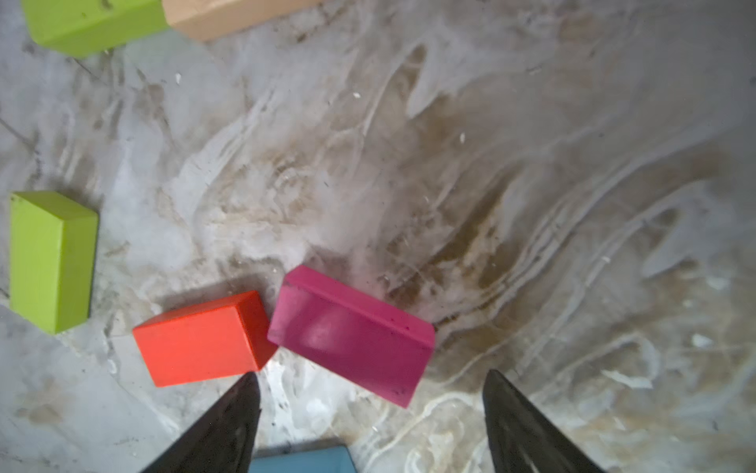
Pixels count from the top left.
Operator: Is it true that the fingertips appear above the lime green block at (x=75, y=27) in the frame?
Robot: no
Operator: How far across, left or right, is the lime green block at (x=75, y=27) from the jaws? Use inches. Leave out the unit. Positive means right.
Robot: -4.3
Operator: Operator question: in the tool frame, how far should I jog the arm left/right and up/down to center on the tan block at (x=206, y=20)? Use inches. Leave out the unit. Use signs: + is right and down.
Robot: [-2.3, -4.3]
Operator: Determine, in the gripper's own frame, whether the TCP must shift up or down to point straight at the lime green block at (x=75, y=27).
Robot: up
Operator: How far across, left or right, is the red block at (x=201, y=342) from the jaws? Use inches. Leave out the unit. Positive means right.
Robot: -2.9
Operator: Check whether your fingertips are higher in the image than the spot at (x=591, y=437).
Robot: yes
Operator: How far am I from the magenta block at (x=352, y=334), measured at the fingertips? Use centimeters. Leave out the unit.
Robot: 1.9
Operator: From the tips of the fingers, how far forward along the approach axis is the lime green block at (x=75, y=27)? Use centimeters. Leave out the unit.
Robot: 5.3
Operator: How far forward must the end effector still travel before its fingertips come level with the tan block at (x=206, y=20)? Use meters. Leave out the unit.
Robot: 0.048
